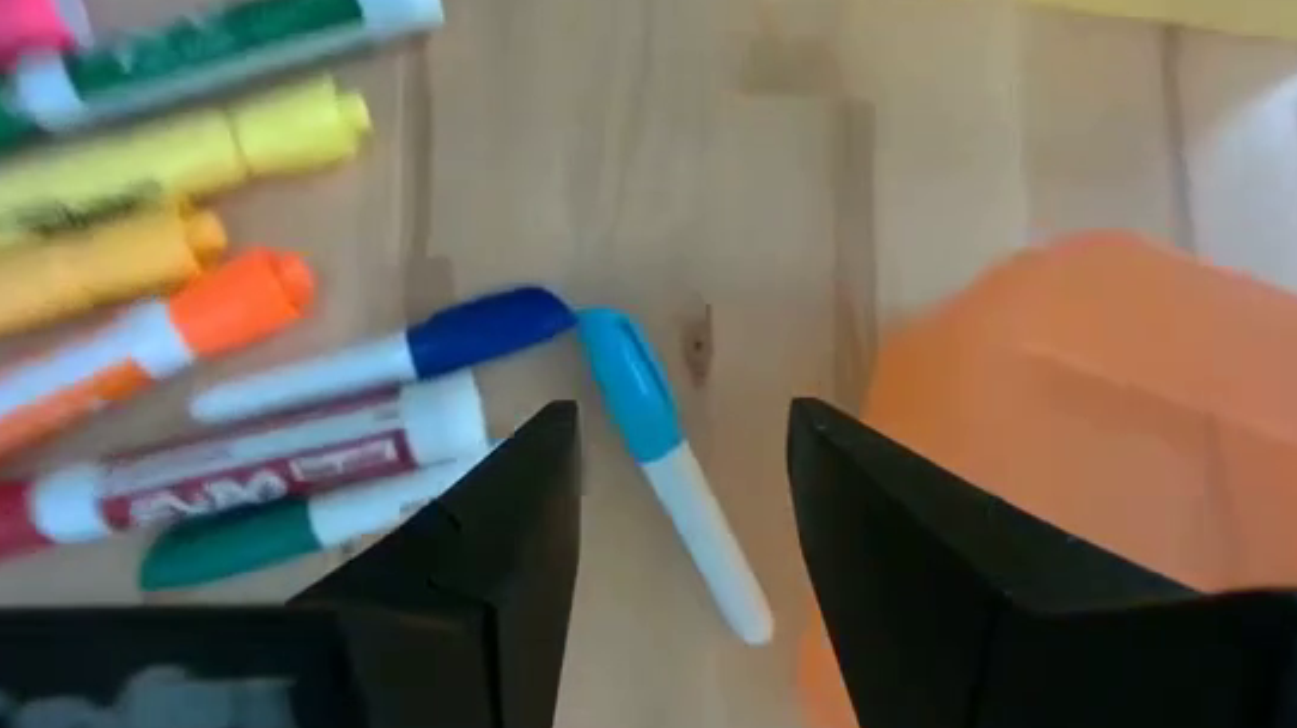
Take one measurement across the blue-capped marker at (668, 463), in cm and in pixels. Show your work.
Actual span ≈ 8.7 cm
Edges: (598, 309), (749, 643)
Span in pixels = √((749 − 598)² + (643 − 309)²) = 367 px
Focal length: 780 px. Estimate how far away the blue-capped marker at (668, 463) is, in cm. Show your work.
Depth = focal length × actual span ÷ span in pixels = 780 × 8.7 ÷ 367 = 18.5 cm
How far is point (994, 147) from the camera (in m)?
0.213
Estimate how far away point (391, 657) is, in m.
0.043
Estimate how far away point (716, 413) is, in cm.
19.5
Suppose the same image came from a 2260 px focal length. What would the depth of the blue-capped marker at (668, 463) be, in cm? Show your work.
Depth = focal length × actual span ÷ span in pixels = 2260 × 8.7 ÷ 367 = 53.6 cm
